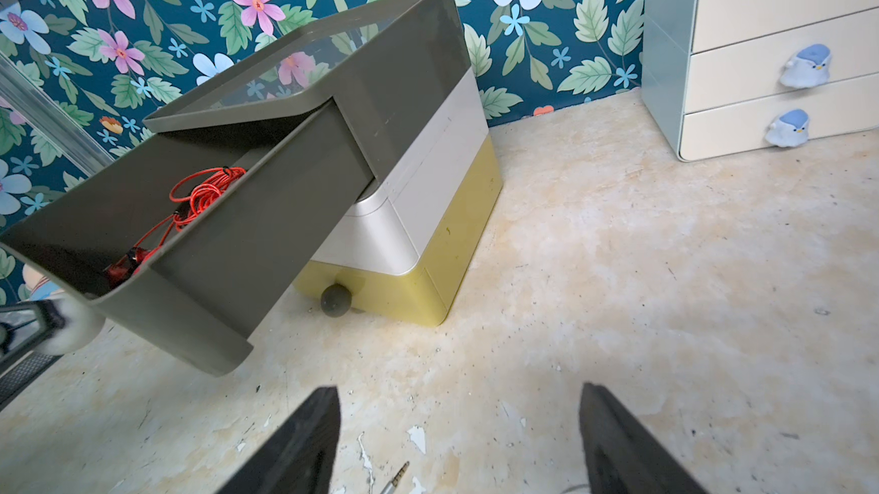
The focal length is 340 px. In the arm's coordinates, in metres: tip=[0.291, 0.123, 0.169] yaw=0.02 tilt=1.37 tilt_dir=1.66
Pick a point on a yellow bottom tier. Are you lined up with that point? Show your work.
Yellow bottom tier: pixel (415, 296)
Spot straight below the gripper: below the picture
Gap right in the picture ~ -0.070 m
Gap up in the picture ~ 0.135 m
Picture right, in the arm's axes = (cos(yaw), sin(yaw)) = (cos(0.02), sin(0.02)) = (1.000, 0.020)
Picture up, in the arm's axes = (-sin(yaw), cos(yaw)) = (-0.020, 1.000)
Move = gap right * picture right + gap up * picture up = -0.070 * (1.000, 0.020) + 0.135 * (-0.020, 1.000) = (-0.073, 0.134) m
Goal = tip + move = (0.291, 0.123) + (-0.073, 0.134) = (0.218, 0.257) m
Length of the move = sqrt((-0.073)**2 + 0.134**2) = 0.153 m
Lined up (within 0.02 m)? 0.153 >= 0.02, so no
